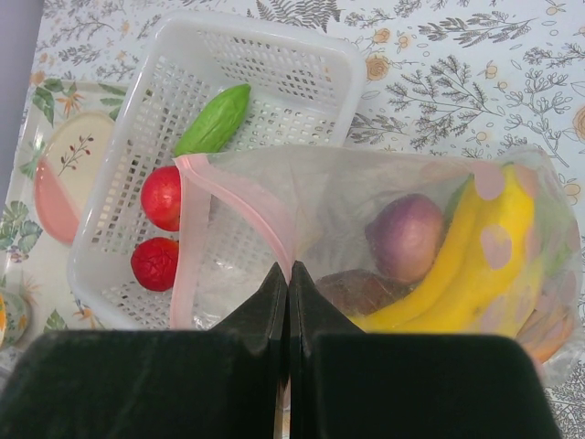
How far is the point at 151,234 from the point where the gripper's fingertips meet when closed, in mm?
393

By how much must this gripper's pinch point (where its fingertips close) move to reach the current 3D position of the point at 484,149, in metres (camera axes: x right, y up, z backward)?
(0.195, 0.094, -0.211)

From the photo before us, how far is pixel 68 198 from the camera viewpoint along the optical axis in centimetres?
56.2

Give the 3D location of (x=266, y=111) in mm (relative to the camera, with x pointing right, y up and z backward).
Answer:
(-33, 142, -454)

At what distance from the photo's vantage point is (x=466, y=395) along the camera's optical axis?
30mm

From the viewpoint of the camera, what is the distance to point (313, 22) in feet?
1.462

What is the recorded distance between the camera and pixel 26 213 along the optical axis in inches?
24.10

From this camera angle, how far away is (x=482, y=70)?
0.367m

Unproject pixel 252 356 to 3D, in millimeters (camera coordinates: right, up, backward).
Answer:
(-5, -16, -43)

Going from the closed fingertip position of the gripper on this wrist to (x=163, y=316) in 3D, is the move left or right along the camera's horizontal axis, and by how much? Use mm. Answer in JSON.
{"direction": "left", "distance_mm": 148}

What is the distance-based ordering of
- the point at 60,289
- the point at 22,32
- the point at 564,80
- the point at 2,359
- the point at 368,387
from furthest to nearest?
the point at 22,32
the point at 2,359
the point at 60,289
the point at 564,80
the point at 368,387

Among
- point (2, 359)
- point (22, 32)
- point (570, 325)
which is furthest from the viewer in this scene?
point (22, 32)

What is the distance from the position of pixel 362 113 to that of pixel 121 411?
41.8cm

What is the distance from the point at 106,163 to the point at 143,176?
0.156ft

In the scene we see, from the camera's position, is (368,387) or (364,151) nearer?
(368,387)

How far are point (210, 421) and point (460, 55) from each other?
1.438 ft

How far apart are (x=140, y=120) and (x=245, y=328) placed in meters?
0.407

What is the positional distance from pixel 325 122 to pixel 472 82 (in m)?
0.159

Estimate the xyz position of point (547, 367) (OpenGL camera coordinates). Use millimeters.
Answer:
(232, -131, -324)

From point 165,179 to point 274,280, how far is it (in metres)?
0.331

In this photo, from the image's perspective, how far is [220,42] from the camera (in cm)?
39.3

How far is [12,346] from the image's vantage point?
60.6 cm

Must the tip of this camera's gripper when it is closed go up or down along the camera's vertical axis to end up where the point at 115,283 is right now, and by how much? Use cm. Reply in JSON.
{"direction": "down", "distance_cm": 5.5}

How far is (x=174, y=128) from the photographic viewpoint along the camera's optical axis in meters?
0.457

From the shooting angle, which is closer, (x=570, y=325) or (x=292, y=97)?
(x=570, y=325)

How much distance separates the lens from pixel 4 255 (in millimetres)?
627

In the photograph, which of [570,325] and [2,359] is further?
[2,359]
